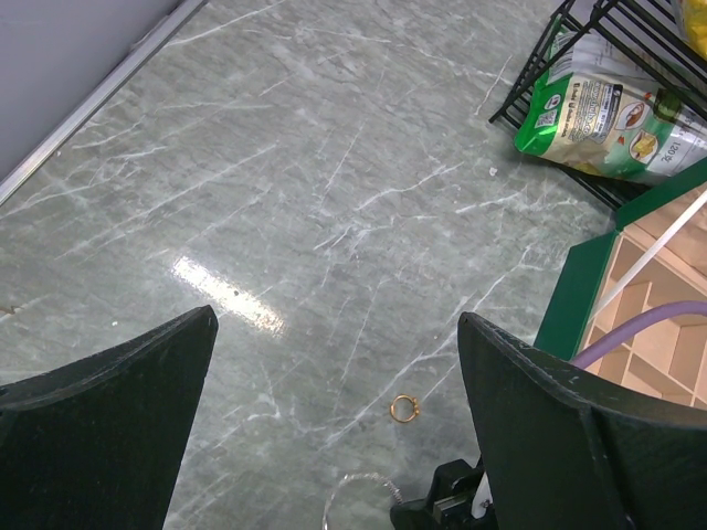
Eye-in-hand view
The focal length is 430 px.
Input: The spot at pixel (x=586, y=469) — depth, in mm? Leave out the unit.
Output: 67
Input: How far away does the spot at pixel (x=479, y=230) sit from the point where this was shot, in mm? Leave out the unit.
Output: 430
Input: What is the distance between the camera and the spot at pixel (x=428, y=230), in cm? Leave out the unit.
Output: 41.4
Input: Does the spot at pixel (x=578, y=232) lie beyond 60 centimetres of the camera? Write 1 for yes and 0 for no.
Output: 0
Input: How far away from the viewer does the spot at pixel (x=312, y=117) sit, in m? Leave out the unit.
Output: 0.408
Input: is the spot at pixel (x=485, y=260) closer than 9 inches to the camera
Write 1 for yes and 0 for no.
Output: 0
